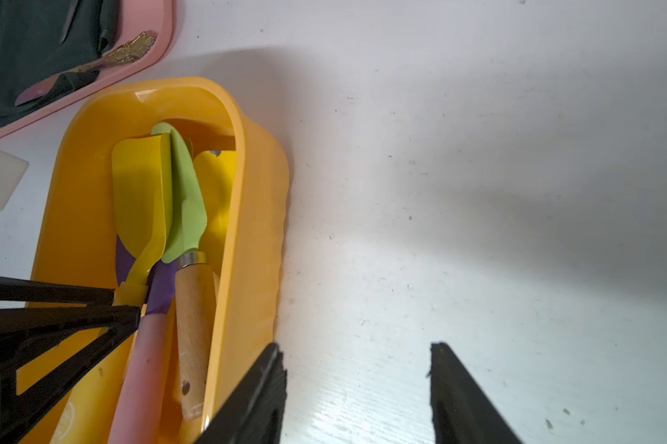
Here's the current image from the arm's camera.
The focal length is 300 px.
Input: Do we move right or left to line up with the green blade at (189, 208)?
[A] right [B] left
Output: B
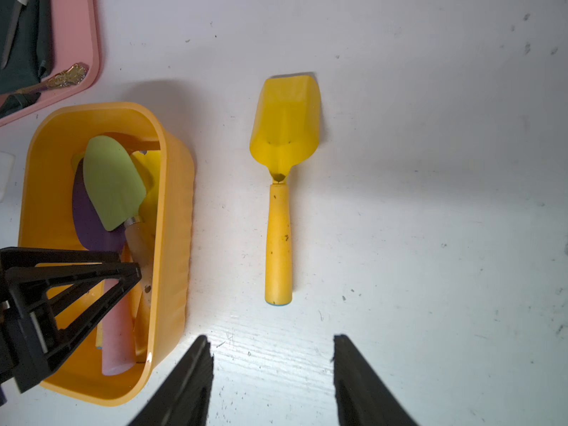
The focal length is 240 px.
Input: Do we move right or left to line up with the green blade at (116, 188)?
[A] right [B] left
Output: B
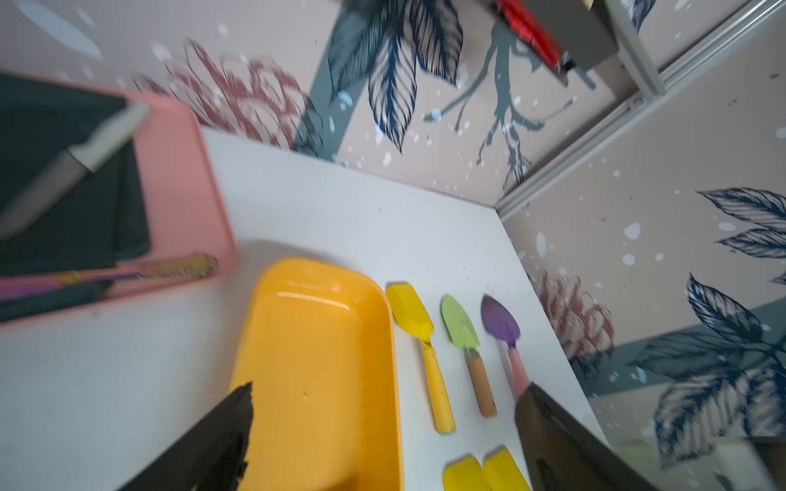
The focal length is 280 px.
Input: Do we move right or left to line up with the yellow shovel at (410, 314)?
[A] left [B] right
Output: B
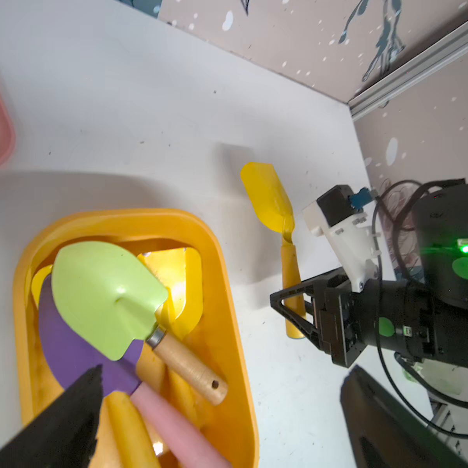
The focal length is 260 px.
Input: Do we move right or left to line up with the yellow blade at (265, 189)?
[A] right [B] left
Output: A
